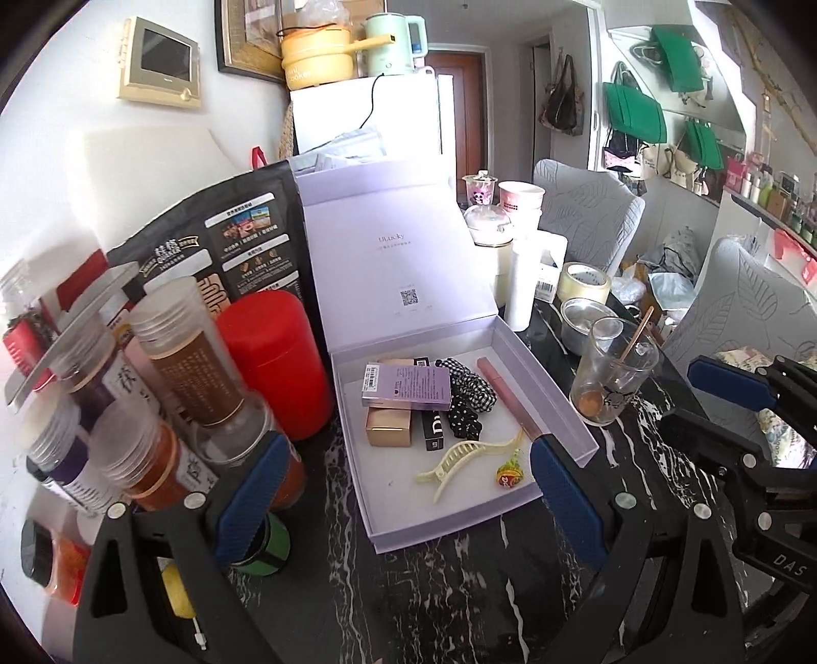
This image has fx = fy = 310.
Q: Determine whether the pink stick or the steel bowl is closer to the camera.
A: pink stick
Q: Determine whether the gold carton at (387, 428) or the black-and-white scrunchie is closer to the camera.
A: gold carton
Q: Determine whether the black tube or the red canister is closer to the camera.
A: red canister
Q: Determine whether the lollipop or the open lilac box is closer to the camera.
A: lollipop
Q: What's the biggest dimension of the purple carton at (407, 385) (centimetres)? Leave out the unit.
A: 8.9
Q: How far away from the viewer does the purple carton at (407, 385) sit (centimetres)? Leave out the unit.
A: 32.1
